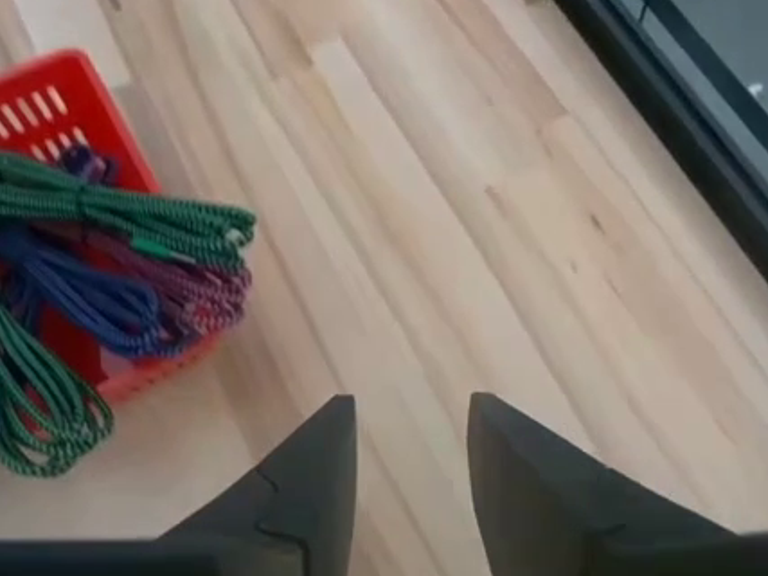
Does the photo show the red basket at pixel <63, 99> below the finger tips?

No.

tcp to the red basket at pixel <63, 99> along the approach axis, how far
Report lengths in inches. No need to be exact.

I'd say 8 in.

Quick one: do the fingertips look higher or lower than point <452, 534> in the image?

In the image, the fingertips appear higher than point <452, 534>.

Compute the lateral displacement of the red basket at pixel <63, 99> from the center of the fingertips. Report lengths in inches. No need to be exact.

For the red basket at pixel <63, 99>: 6 in left.

